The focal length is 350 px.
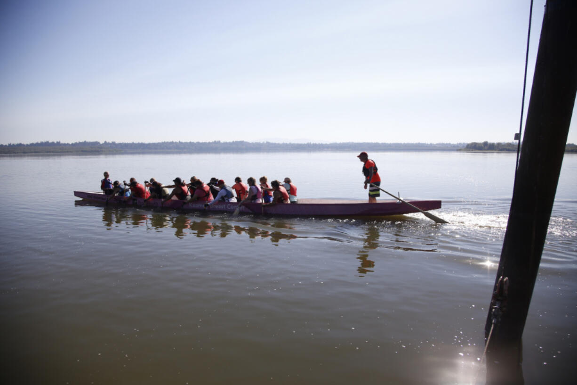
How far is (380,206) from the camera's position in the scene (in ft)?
36.2

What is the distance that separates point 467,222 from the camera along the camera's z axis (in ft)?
35.3

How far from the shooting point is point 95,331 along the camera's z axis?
4762 millimetres

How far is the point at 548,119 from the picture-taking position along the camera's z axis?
3.09 meters

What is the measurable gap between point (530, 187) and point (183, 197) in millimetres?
12369

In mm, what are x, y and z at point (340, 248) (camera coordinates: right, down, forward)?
(1251, 1348, 8422)

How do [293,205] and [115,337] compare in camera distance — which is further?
[293,205]

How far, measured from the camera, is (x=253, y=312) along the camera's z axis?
5.16m

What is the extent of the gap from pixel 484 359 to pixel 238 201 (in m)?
9.94

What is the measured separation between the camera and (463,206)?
13.9 m

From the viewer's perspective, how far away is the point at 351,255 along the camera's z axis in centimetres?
779

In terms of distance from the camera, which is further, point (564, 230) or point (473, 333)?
point (564, 230)

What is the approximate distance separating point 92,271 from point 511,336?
23.5 ft

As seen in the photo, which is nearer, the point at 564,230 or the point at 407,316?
the point at 407,316

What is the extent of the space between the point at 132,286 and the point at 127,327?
4.81 ft

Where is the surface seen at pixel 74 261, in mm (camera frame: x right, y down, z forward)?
(-4747, 1521, 7684)

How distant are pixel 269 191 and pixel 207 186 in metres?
2.82

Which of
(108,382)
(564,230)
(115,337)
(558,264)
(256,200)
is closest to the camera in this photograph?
(108,382)

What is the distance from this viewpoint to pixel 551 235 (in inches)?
348

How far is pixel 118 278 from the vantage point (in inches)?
258

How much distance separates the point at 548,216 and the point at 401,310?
8.24 feet

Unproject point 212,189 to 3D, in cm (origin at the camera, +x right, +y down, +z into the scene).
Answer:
(-299, -13, 1375)

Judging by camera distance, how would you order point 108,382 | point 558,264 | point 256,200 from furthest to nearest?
point 256,200 → point 558,264 → point 108,382
